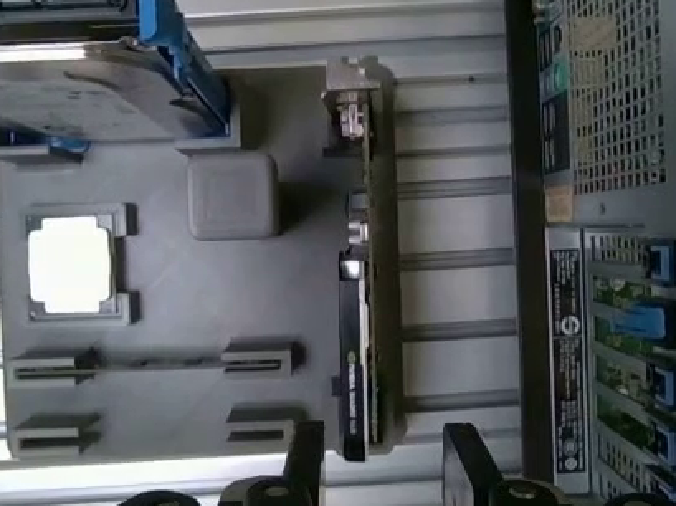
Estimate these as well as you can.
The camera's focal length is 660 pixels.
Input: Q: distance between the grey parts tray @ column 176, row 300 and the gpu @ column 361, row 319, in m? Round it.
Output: roughly 0.12 meters
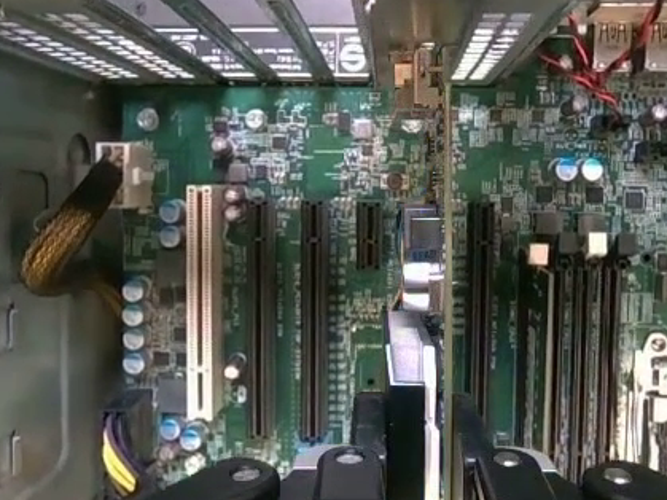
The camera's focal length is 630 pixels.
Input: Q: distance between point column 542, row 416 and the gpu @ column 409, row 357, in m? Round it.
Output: roughly 0.11 meters
